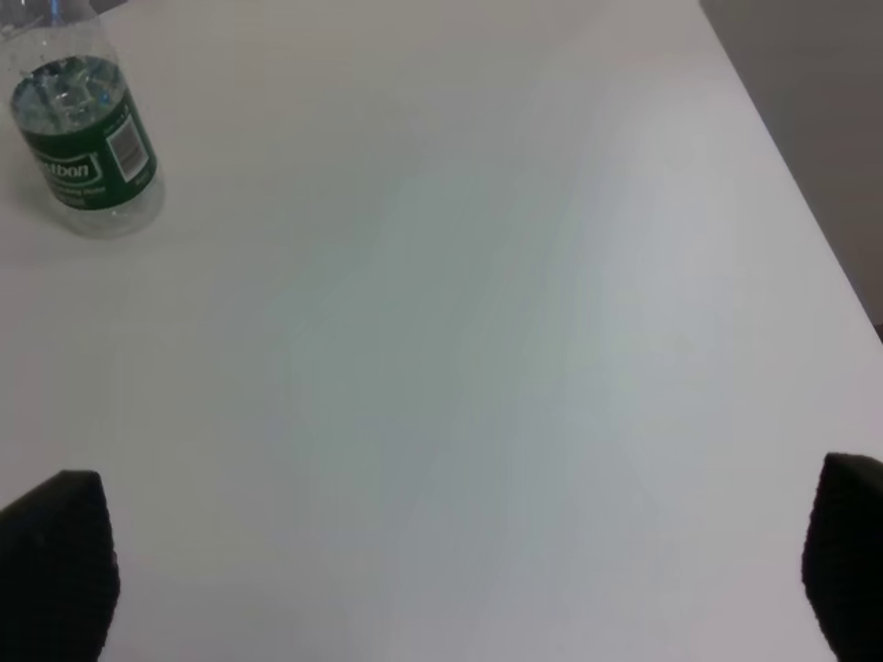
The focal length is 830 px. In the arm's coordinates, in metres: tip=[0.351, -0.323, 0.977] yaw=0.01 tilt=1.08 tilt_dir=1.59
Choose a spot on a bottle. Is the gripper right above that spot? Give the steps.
Bottle: at (62, 83)
Going straight down, the gripper lands: below the picture
Offset right in the picture ≈ -0.182 m
Offset up in the picture ≈ 0.292 m
Picture right, in the arm's axes = (cos(yaw), sin(yaw)) = (cos(0.01), sin(0.01)) = (1.000, 0.010)
Picture up, in the arm's axes = (-sin(yaw), cos(yaw)) = (-0.010, 1.000)
Move = offset right * picture right + offset up * picture up = -0.182 * (1.000, 0.010) + 0.292 * (-0.010, 1.000) = (-0.185, 0.290) m
Goal = tip + move = (0.351, -0.323) + (-0.185, 0.290) = (0.166, -0.033) m
Distance to move = sqrt((-0.185)^2 + 0.290^2) = 0.344 m
Lined up (within 0.02 m)? 0.344 >= 0.02, so no
